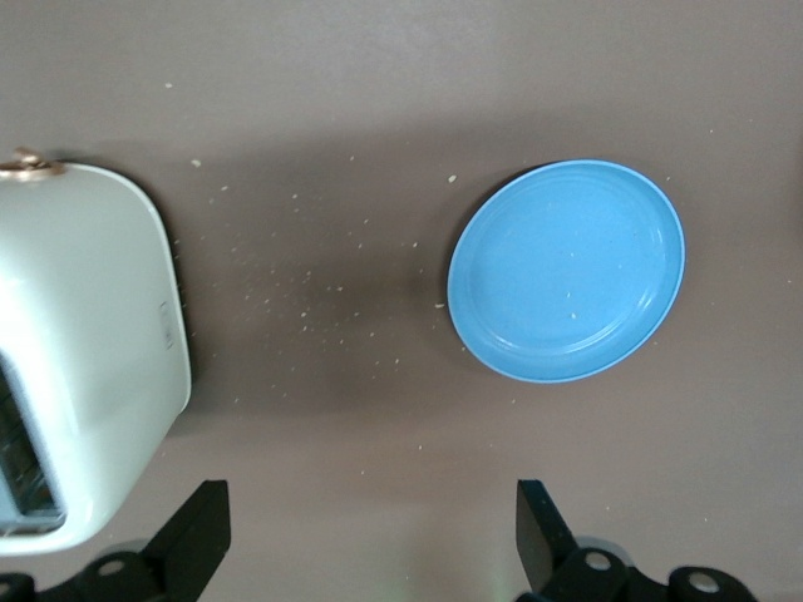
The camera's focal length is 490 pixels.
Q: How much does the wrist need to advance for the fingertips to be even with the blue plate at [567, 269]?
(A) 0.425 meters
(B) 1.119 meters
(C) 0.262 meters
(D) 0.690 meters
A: (C)
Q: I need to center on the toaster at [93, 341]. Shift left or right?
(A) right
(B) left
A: (B)
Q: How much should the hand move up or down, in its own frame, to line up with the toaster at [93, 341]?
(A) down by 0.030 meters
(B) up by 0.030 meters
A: (B)
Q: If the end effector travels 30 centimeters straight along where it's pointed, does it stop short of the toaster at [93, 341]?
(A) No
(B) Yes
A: (A)
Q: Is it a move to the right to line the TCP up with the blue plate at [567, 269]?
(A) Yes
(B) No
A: (A)
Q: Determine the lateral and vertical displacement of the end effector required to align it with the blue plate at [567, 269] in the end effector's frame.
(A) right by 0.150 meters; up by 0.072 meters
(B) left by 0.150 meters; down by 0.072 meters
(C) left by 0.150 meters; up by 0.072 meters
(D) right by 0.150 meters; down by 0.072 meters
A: (A)
